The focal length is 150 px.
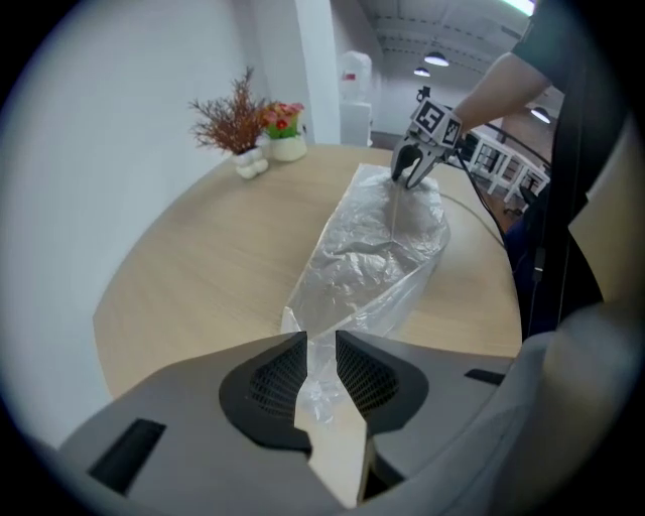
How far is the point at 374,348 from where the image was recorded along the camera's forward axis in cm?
7.3

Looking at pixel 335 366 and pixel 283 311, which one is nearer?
pixel 335 366

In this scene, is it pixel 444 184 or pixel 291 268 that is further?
pixel 444 184

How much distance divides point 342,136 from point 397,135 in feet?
10.479

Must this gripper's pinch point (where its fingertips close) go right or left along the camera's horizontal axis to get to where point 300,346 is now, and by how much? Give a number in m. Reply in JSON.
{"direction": "left", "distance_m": 0.021}

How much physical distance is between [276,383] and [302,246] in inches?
8.22

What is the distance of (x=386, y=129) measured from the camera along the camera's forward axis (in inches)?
123.33

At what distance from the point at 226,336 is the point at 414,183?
1.518 feet

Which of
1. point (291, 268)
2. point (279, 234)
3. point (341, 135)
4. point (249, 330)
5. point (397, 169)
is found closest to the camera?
point (249, 330)

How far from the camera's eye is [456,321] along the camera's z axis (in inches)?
6.44

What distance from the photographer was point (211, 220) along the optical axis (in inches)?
13.06

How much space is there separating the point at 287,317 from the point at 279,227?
0.172 m

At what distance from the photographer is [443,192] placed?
32.0 centimetres

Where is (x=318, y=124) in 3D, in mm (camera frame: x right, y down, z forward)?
(-11, -863, 818)

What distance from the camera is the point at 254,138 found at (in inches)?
14.05

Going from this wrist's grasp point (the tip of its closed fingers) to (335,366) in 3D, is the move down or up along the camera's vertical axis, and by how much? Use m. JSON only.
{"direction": "down", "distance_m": 0.077}

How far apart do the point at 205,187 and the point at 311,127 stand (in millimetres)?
737

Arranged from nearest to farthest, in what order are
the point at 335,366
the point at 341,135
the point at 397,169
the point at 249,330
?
the point at 335,366 < the point at 249,330 < the point at 397,169 < the point at 341,135

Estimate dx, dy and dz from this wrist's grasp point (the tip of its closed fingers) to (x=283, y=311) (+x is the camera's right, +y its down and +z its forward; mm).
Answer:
(-58, 23, 88)

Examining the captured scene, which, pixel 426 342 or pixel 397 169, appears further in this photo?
pixel 397 169

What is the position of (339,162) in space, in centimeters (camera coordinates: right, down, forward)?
(5.7, -28.9, 42.8)

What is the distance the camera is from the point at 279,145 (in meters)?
0.422

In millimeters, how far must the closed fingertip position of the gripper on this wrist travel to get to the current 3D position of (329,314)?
85

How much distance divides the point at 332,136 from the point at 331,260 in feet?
4.135

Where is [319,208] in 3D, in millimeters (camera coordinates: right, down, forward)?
(-1, -100, 310)

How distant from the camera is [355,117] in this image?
110.9 cm

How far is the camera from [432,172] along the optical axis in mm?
379
